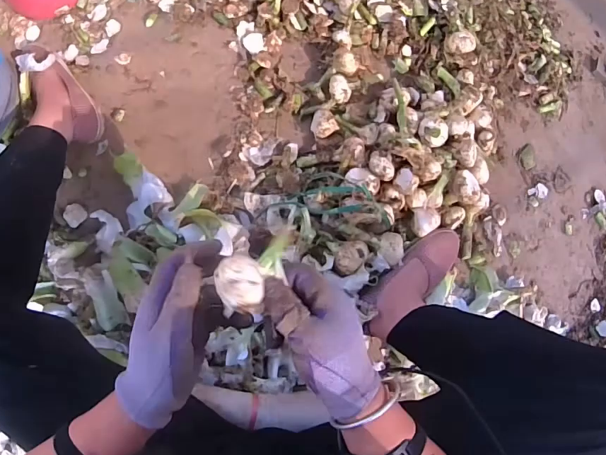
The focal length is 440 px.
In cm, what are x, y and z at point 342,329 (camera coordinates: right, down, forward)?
(3.3, 8.0, 33.7)

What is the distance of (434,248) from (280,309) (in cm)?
49.8

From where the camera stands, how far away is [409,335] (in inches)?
25.51

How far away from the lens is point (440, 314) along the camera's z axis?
0.643 m

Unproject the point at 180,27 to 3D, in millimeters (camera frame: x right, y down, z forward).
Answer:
(-228, -390, 766)

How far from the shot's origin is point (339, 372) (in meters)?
0.326

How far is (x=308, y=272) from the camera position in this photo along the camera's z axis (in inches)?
13.85

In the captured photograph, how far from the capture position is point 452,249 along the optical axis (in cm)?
78.0

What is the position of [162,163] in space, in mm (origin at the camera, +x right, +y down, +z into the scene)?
(-249, -113, 742)

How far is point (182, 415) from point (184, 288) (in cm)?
24.3

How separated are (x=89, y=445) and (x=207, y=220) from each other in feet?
1.442

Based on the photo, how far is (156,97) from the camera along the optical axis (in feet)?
2.468

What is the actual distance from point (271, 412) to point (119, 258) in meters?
0.335

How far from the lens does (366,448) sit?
13.63 inches

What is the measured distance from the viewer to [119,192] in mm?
705

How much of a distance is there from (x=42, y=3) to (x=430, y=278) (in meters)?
0.916

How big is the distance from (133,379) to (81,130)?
0.517 meters

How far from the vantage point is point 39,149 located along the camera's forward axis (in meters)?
0.567
